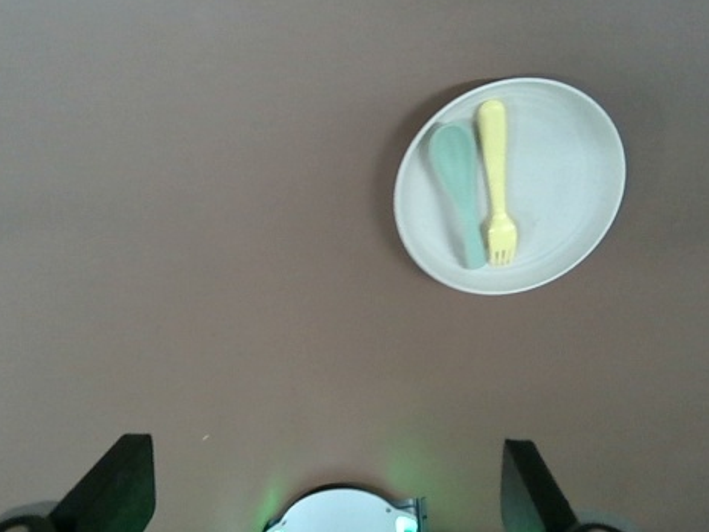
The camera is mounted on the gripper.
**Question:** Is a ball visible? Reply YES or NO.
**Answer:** NO

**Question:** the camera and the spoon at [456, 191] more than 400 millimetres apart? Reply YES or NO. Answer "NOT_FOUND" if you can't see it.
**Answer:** YES

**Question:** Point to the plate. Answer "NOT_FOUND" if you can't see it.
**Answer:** [567, 176]

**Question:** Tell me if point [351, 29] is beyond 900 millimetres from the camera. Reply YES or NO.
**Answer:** NO

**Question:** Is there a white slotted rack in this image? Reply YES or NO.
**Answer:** NO

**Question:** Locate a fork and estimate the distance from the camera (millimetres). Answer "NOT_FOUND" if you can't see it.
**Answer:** [494, 176], 508 millimetres

